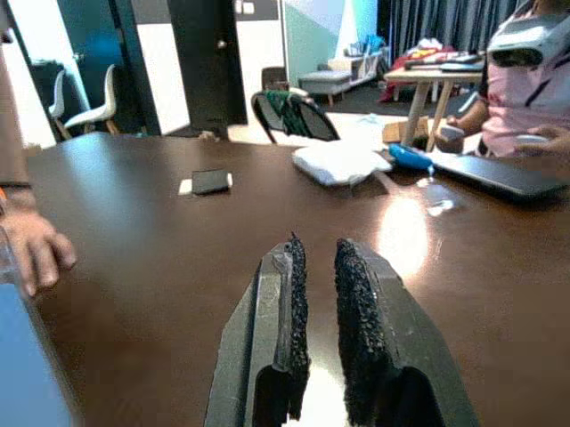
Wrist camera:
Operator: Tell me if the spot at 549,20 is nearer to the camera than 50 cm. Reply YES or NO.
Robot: NO
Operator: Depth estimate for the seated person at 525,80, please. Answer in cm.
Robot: 88.4 cm
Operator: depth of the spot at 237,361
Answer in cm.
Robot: 6.8 cm
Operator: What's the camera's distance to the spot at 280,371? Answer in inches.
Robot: 2.6 in
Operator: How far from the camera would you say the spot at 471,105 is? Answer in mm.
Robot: 1162 mm
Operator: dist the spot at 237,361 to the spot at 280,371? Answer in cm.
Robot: 0.9 cm
